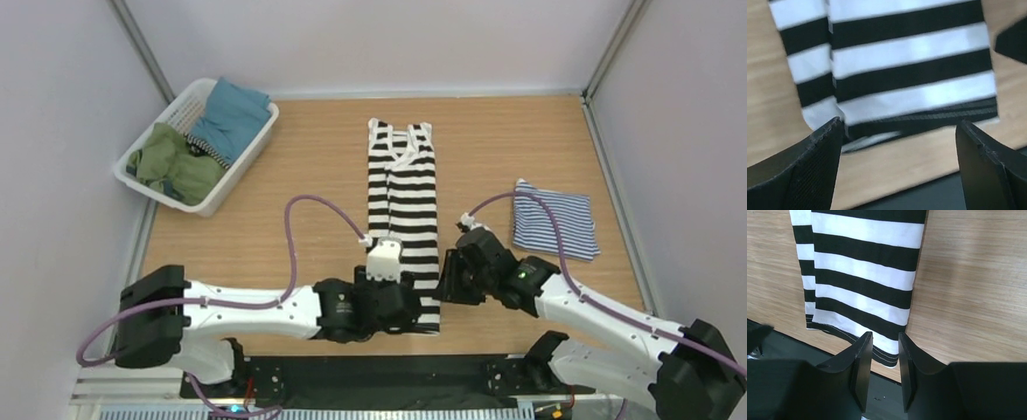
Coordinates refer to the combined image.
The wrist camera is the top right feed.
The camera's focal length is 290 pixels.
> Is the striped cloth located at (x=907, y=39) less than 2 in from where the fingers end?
No
